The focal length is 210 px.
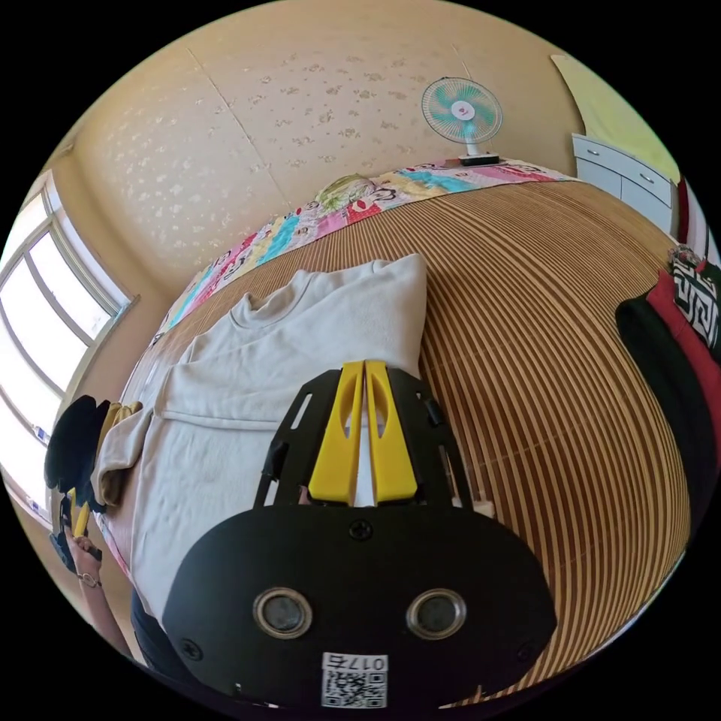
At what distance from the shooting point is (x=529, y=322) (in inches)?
8.07

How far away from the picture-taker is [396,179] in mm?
887

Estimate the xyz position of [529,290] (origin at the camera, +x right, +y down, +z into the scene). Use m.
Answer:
(0.237, -0.110, 0.229)

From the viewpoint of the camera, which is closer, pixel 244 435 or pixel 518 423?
pixel 518 423

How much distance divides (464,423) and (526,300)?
195 millimetres

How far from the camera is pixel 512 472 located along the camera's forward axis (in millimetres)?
137

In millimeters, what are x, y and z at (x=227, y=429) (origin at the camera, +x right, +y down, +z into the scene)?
(-201, 91, 272)

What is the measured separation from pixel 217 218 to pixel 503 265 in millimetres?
2035

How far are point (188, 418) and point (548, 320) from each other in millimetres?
592

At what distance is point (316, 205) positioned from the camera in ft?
3.787

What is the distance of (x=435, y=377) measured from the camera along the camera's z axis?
0.215 meters

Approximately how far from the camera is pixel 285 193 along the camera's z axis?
3.952 feet

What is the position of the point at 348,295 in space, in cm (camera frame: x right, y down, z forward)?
(-1.8, -9.8, 27.4)

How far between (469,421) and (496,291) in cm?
19.6

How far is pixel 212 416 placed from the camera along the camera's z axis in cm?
28.6

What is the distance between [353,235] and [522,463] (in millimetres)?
649

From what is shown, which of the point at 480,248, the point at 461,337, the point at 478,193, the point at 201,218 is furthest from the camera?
the point at 201,218

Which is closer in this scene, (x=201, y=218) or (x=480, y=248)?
(x=480, y=248)

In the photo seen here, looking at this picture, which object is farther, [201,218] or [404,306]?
[201,218]

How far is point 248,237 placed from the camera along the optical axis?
4.573ft

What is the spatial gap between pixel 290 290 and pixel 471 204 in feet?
1.822

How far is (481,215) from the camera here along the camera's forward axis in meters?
0.389

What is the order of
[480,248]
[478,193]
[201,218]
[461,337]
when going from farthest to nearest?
[201,218] → [478,193] → [480,248] → [461,337]
